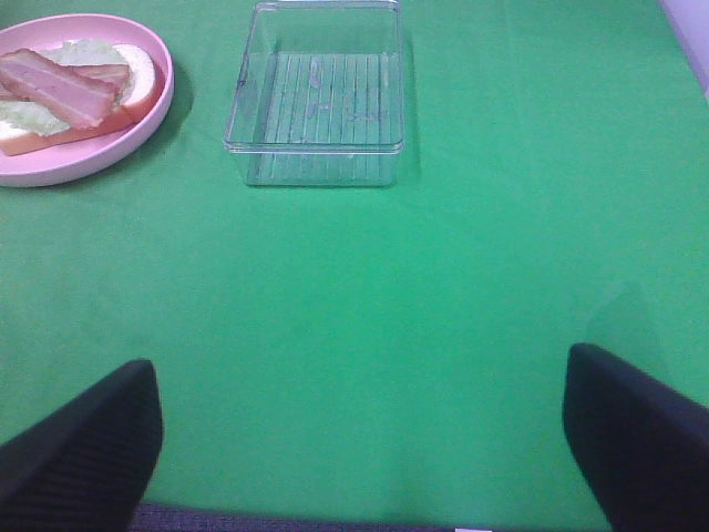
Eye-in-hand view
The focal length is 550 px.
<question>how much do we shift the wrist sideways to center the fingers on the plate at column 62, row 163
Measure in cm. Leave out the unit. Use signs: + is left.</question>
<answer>21.6</answer>
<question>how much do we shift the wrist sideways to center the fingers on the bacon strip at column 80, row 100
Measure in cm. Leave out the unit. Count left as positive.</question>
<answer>21.9</answer>
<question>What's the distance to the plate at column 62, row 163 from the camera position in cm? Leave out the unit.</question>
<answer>42.6</answer>
